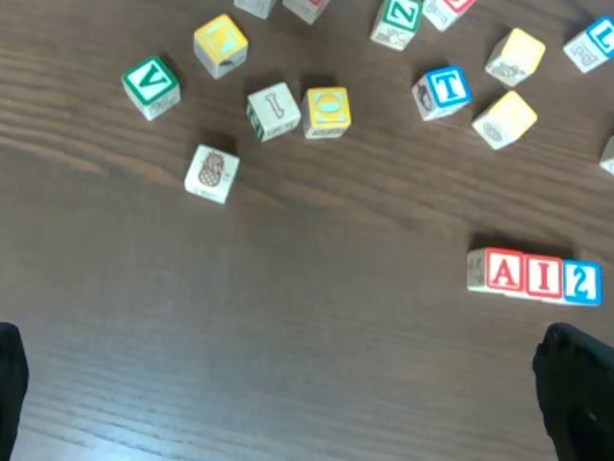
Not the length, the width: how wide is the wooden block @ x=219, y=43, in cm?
About 3.6 cm
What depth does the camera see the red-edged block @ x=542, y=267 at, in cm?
About 38.2 cm
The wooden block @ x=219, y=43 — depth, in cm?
About 39.2 cm
